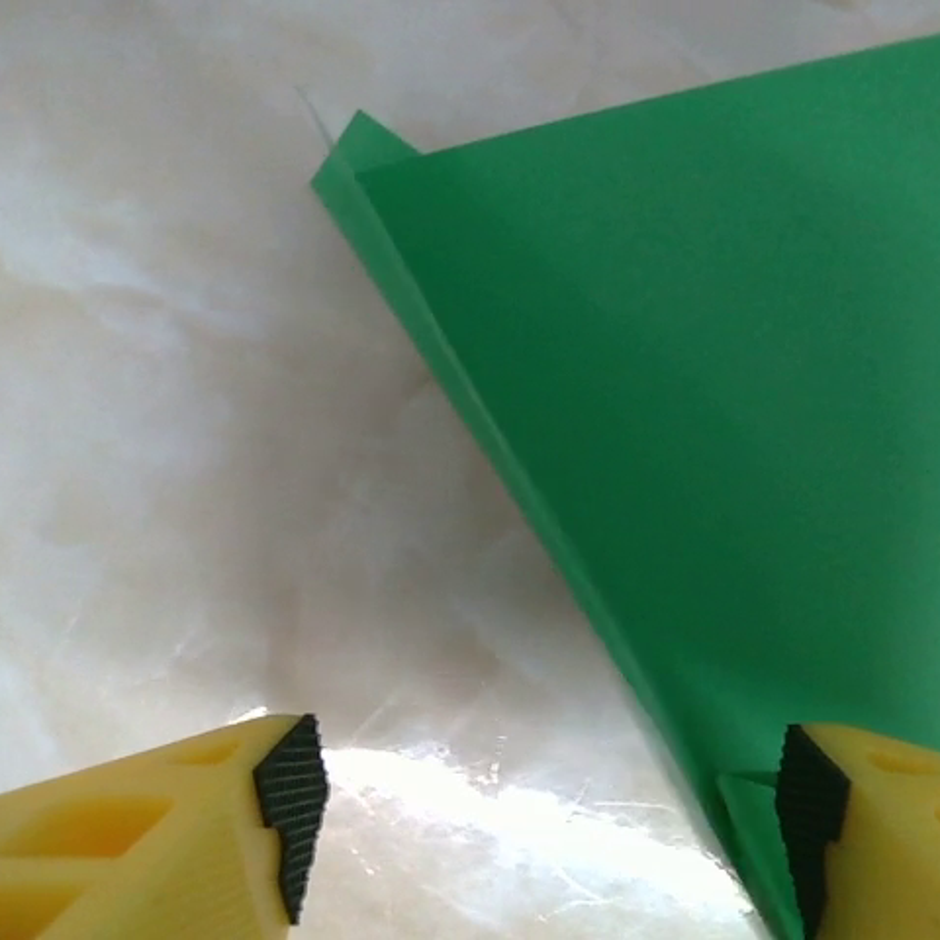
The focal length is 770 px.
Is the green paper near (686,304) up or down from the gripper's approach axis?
Up.
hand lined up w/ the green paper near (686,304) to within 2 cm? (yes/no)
No.
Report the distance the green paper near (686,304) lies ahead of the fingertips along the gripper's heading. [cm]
4.0 cm.
